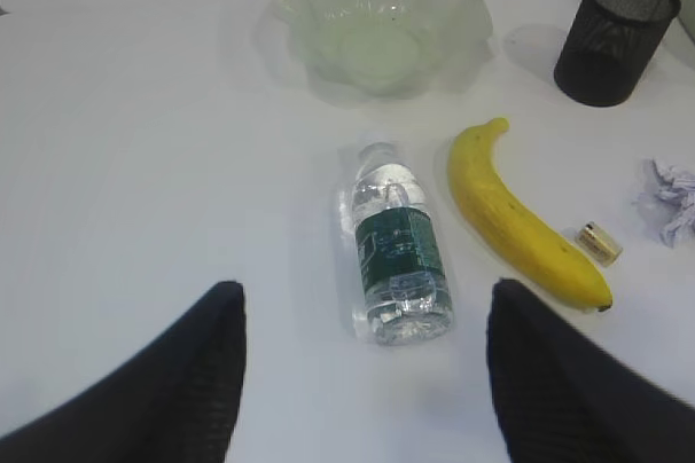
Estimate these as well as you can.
Ignoring left-right and up-down, how far ahead of the fingers along the gripper's axis is the banana?
A: 18.3 centimetres B: 27.2 centimetres
B
Does the end effector need a leftward or rightward shift to align with the banana?
A: right B: left
A
